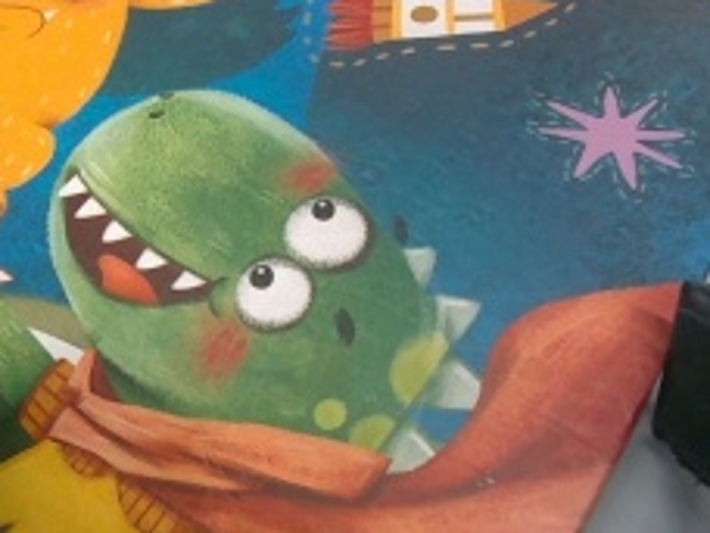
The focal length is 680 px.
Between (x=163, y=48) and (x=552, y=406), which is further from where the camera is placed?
(x=163, y=48)

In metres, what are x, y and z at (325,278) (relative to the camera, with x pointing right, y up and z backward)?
(-0.004, -0.002, -0.093)

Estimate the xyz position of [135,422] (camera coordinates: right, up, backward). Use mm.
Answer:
(-28, -20, -83)

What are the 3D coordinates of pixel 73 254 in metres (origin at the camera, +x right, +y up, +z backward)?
(-0.040, 0.002, -0.092)

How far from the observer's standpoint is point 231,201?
9.8cm

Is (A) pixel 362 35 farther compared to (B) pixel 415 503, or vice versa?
(A) pixel 362 35

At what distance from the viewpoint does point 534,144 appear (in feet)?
0.35

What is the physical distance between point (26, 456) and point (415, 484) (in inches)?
1.89

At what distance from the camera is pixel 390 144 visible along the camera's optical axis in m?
0.10

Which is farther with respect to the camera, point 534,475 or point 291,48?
point 291,48

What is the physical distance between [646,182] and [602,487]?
4.6cm

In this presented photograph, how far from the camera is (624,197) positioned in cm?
10.4

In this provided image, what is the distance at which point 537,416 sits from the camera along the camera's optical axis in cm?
8.7

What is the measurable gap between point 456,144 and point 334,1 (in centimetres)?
4.1

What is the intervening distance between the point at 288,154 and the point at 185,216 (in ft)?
0.06

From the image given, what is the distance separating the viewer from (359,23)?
121mm

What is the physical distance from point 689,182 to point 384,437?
60 mm

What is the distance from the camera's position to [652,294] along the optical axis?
0.317 feet

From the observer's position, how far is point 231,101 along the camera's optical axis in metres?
0.11

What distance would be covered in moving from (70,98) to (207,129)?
2.6cm

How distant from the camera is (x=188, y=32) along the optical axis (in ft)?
0.39
